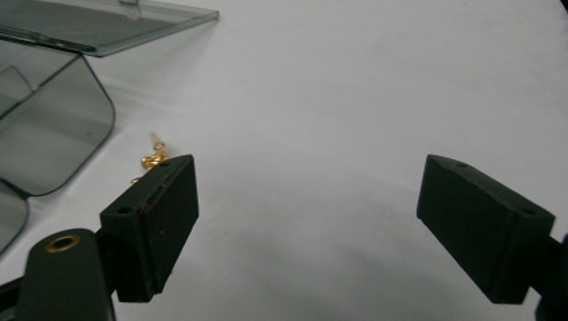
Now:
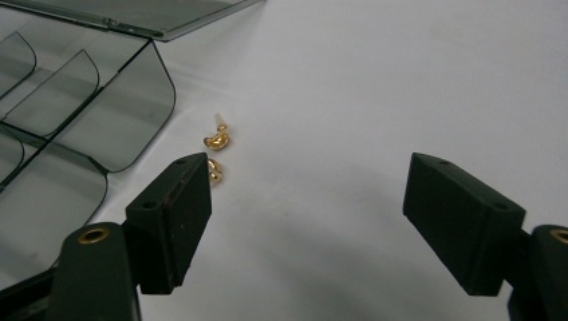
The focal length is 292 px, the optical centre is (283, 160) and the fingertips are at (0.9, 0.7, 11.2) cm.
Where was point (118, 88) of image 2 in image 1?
[42, 104]
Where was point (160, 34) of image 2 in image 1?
[92, 48]
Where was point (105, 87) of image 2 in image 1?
[23, 102]
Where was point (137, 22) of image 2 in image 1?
[72, 37]
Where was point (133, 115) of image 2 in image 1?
[63, 133]
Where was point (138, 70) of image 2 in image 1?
[66, 85]
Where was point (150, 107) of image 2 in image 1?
[87, 126]
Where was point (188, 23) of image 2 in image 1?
[125, 39]
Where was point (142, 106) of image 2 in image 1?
[74, 123]
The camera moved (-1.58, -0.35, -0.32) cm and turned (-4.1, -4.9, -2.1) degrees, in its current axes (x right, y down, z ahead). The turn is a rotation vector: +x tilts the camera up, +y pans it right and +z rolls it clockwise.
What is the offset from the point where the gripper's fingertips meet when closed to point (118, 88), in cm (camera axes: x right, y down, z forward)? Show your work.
Same point in image 1: (42, 104)
Lens distortion: small
Without the rotation = (42, 104) rotated by (4.1, 4.9, 2.1) degrees = (80, 78)
Shift in x = 80 - 118 = -38 px
Pixels from centre = 80 - 283 = -203 px
Depth = (focal length × move right - pixels from centre × move ahead) / shift = (292 × (-1.58) - (-203) × (-0.32)) / (-38) = (-461.36 - 64.96) / (-38) = -526.32 / (-38) = 13.9 cm
Right of the camera = (x - centre x) × depth / focal length = (118 - 283) × 13.9 / 292 = -7.9 cm
Down from the camera = (y - centre y) × depth / focal length = (88 - 160) × 13.9 / 292 = -3.4 cm
From the fingertips = (right, down, depth) - fingertips = (-7.9, -3.4, 13.9) - (0.9, 0.7, 11.2) = (-8.8, -4.1, 2.7) cm
Between the fingers? no
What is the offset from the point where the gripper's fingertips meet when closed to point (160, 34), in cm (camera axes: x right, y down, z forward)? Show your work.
Same point in image 1: (92, 48)
Lens distortion: small
Without the rotation = (92, 48) rotated by (4.1, 4.9, 2.1) degrees = (125, 23)
Shift in x = 125 - 160 = -35 px
Pixels from centre = 125 - 283 = -158 px
Depth = (focal length × move right - pixels from centre × move ahead) / shift = (292 × (-1.58) - (-158) × (-0.32)) / (-35) = (-461.36 - 50.56) / (-35) = -511.92 / (-35) = 14.6 cm
Right of the camera = (x - centre x) × depth / focal length = (160 - 283) × 14.6 / 292 = -6.1 cm
Down from the camera = (y - centre y) × depth / focal length = (34 - 160) × 14.6 / 292 = -6.3 cm
From the fingertips = (right, down, depth) - fingertips = (-6.1, -6.3, 14.6) - (0.9, 0.7, 11.2) = (-7.0, -7.0, 3.4) cm
Between the fingers? no
